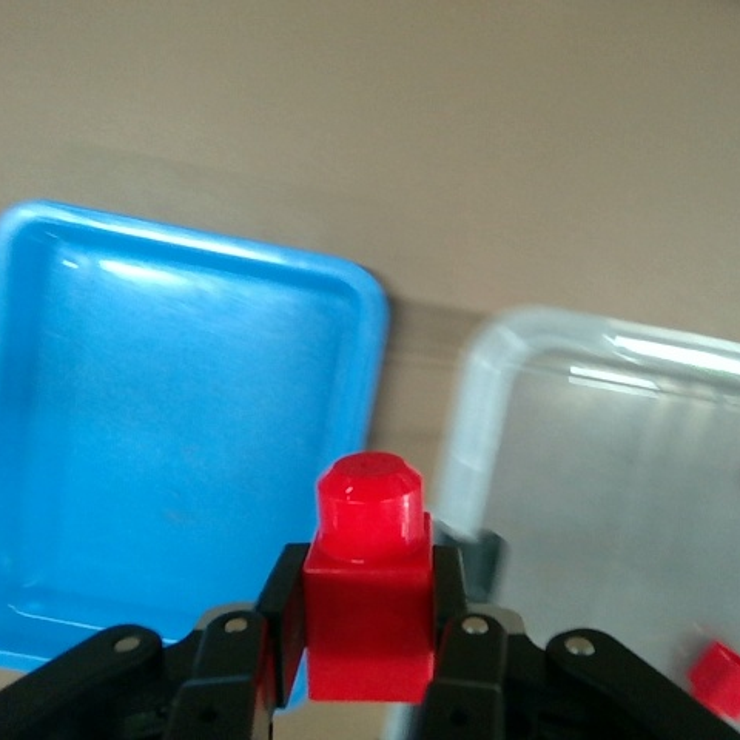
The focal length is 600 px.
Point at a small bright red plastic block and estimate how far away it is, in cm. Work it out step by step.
Position in the image: (369, 561)
Endpoints: (364, 454), (371, 700)
Span in pixels = √((371 − 364)² + (700 − 454)²) = 246 px
Physical span ≈ 5.9 cm
Distance = focal length × physical span / span in pixels = 600 × 5.9 / 246 = 14.4 cm
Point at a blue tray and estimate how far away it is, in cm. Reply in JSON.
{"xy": [174, 378], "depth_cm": 42.4}
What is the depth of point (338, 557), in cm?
14.2
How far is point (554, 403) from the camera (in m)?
0.431
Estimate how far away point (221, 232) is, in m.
0.409
